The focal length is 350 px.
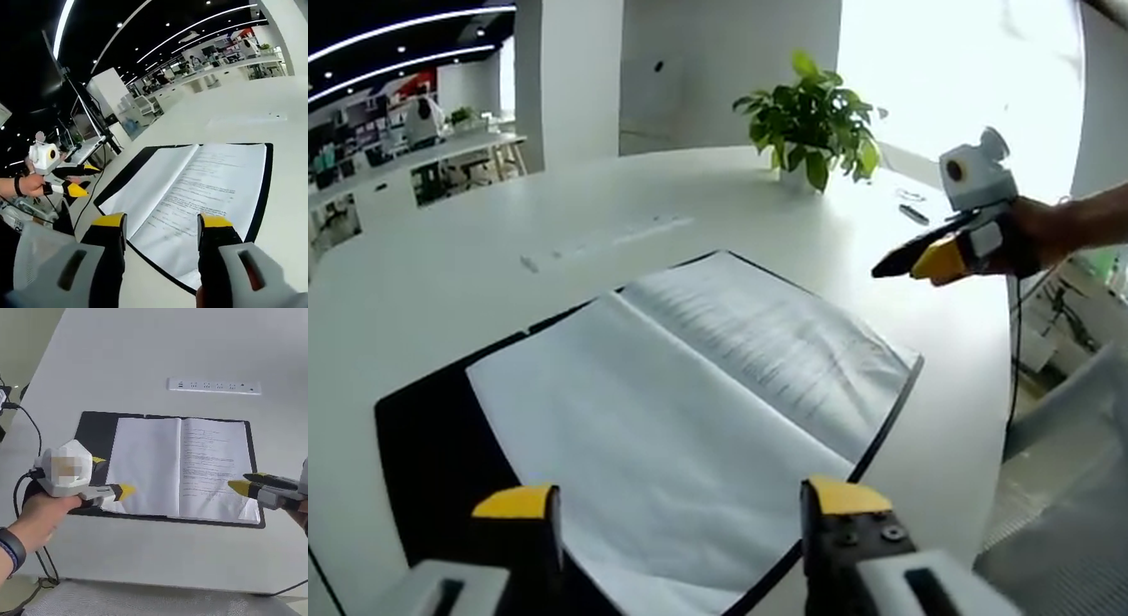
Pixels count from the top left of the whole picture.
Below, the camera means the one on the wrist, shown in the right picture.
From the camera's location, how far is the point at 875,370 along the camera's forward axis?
0.318m

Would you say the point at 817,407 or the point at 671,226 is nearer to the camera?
the point at 817,407

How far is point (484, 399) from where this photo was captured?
9.61 inches

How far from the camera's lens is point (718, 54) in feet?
8.132

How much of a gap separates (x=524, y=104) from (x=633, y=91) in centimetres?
120.2

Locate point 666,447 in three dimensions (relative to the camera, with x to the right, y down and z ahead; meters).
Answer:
(-0.036, 0.099, 0.235)

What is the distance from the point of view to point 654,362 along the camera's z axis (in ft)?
0.987

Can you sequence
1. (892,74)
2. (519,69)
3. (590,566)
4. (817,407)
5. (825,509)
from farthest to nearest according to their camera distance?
1. (519,69)
2. (892,74)
3. (817,407)
4. (590,566)
5. (825,509)

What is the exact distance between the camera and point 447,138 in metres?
2.922

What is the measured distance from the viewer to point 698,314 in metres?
0.358

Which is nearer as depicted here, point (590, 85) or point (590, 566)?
point (590, 566)

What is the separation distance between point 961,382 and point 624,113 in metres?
3.811

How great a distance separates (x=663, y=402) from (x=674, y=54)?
136.52 inches

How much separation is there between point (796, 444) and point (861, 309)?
24.5 cm

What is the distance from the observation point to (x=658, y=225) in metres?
0.582

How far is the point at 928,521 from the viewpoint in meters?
0.197

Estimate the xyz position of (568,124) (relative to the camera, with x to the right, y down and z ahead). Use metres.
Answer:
(-1.156, -1.487, 2.361)
